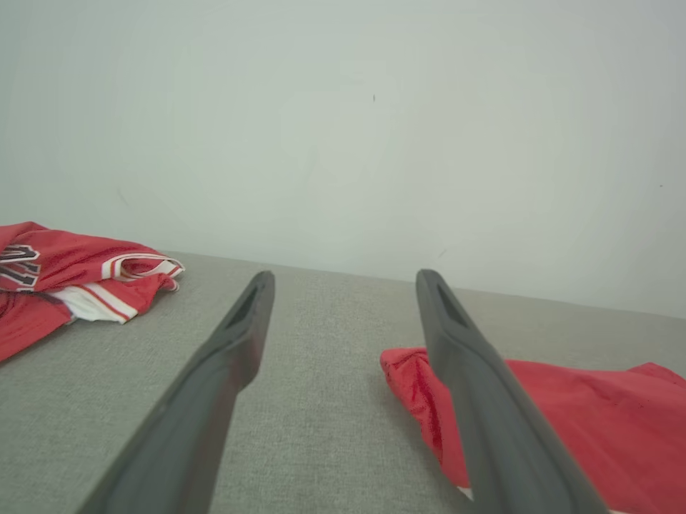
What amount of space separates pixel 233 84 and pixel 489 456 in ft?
2.060

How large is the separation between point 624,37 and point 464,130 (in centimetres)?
28.4

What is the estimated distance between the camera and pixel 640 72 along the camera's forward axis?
570 mm

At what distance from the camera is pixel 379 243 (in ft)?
2.181

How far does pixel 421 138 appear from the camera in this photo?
0.604 metres

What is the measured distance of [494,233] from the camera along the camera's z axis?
2.189 feet

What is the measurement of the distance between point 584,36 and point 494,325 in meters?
0.498

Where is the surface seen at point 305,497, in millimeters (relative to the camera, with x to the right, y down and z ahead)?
(-23, 147, 201)

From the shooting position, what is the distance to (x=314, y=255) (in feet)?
2.190

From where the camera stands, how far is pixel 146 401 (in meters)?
0.243

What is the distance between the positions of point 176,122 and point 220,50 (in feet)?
0.445

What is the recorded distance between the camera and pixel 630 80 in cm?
57.7

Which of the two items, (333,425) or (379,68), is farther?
(379,68)

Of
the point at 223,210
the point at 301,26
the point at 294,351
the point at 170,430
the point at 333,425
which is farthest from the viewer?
the point at 223,210

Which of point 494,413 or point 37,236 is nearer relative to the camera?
point 494,413

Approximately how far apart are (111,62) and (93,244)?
0.383 meters

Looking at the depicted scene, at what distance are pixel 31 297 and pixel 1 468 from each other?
165 mm

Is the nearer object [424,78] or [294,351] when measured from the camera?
[294,351]

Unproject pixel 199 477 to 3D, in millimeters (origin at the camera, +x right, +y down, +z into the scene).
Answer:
(-26, 40, 59)

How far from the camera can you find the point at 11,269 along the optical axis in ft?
0.959

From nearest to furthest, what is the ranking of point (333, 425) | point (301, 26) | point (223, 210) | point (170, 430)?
point (170, 430), point (333, 425), point (301, 26), point (223, 210)

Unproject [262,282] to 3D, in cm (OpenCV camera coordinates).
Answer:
(-2.4, 0.8, 10.4)

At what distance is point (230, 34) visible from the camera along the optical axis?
0.540 m
